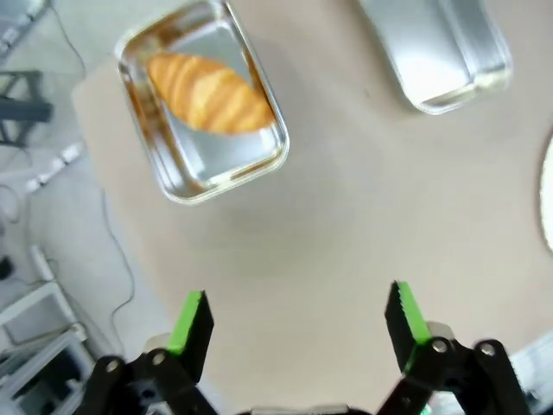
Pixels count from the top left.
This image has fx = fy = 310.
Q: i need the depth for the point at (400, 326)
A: Approximately 11.0 centimeters.
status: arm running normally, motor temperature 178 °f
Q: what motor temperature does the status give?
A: 178 °f
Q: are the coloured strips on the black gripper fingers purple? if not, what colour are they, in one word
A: green
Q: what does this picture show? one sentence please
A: a croissant sits in a shiny metal tray on a beige table, with another metal tray nearby and two black gripper fingers at the bottom.
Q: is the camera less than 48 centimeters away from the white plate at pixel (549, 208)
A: Yes.
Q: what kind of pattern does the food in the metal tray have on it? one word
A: striped
